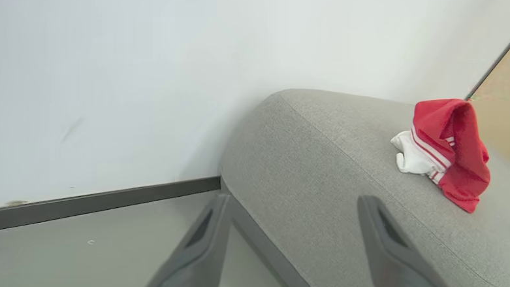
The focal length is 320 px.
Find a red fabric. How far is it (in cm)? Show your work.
Position in the image: (444, 117)
Edge pixels: (436, 100), (471, 212)
Size in the image = √((471 - 436)² + (212 - 100)²) = 117 px
Real size ≈ 17.5 cm
Distance from the camera = focal length · real size / size in the image = 320 · 17.5 / 117 = 47.9 cm
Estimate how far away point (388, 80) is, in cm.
99.3
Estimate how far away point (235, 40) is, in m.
0.53
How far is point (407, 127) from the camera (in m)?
0.67
